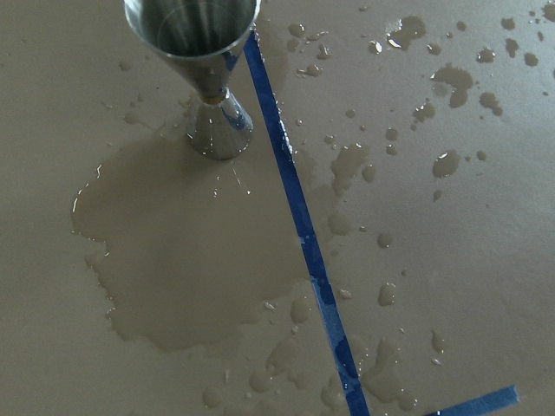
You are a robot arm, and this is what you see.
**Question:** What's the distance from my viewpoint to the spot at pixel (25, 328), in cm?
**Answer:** 22.6 centimeters

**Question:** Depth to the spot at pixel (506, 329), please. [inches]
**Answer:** 9.5 inches

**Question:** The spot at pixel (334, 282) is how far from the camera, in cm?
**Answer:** 24.2 centimeters

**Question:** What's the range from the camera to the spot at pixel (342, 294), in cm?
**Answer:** 24.1 centimeters

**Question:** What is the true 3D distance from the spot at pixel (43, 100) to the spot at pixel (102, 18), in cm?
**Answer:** 6.8 centimeters

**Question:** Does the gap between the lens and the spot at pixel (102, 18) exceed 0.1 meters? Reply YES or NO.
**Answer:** YES

